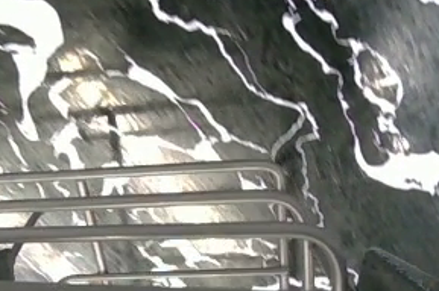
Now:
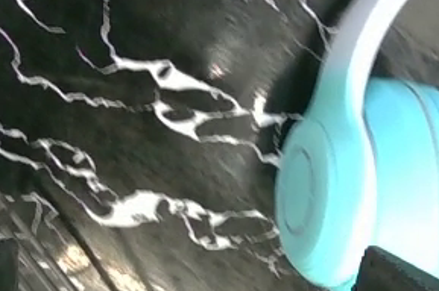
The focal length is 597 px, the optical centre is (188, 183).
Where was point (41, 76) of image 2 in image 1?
out of view
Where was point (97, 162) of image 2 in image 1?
[406, 96]
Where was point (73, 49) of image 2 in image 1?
out of view
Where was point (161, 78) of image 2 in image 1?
out of view
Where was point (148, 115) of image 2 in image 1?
out of view
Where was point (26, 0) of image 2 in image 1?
out of view
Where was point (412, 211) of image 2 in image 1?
out of view
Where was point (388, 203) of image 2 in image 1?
out of view
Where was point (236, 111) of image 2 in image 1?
out of view
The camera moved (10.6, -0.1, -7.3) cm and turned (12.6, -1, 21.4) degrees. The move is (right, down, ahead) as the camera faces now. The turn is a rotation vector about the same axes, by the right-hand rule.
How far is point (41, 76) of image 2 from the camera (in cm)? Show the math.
Same point in image 1: out of view, so can't triangulate
Estimated depth ≈ 25.2 cm
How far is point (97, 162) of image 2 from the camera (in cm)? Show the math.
Same point in image 1: (406, 96)
Lens distortion: small
With the camera's turn undone = (406, 96) rotated by (-12.6, 1, -21.4) degrees = (391, 151)
Shift in x = 391 - 97 = 294 px
Pixels from centre = 391 - 188 = 203 px
Depth = (focal length × move right - pixels from centre × move ahead) / shift = (597 × 10.6 - 203 × (-7.3)) / 294 = (6328.2 - (-1481.9)) / 294 = 7810.1 / 294 = 26.6 cm
